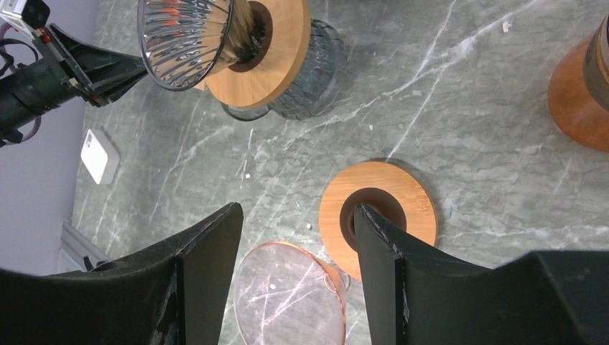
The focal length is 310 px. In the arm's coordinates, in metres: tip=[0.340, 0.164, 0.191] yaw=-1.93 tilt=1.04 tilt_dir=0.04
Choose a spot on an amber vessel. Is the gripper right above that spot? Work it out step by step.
Amber vessel: pixel (578, 90)
Spot straight below the gripper: (405, 198)
Gap right in the picture ≈ 0.121 m
Gap up in the picture ≈ 0.070 m
Picture right, in the arm's axes = (cos(yaw), sin(yaw)) = (cos(-1.93), sin(-1.93)) = (-0.352, -0.936)
Picture up, in the arm's axes = (-sin(yaw), cos(yaw)) = (0.936, -0.352)
Move = gap right × picture right + gap up × picture up = 0.121 × (-0.352, -0.936) + 0.070 × (0.936, -0.352) = (0.023, -0.138) m
New position = tip + move = (0.340, 0.164) + (0.023, -0.138) = (0.363, 0.026) m
Length of the move = √(0.023² + (-0.138)²) = 0.140 m
Lined up (within 0.02 m)? 0.140 ≥ 0.02, so no
